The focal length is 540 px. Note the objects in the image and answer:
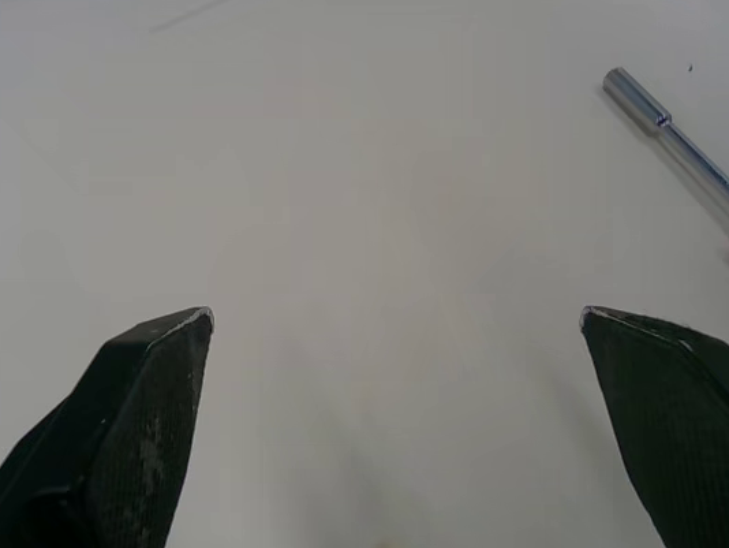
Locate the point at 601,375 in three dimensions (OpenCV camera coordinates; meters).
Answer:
(0.042, 0.018, 0.097)

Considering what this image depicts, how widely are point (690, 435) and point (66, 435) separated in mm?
78

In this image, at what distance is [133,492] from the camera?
65mm

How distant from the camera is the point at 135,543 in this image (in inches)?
2.57

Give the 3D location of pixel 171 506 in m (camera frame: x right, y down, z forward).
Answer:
(-0.028, 0.034, 0.077)

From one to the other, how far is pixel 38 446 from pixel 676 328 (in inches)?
3.39

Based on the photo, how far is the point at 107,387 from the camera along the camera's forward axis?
65 mm

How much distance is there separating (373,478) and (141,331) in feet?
0.345

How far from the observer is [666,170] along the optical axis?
221mm

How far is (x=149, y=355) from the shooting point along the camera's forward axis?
72 millimetres

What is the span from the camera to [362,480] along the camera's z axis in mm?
163

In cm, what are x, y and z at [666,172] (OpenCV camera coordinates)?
(12.3, -4.1, 22.0)

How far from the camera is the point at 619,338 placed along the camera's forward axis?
0.297 ft

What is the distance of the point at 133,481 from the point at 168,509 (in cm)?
1.4

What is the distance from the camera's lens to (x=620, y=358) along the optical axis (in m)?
0.090

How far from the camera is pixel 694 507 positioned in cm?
7.0

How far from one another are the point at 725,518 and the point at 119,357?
0.078 metres
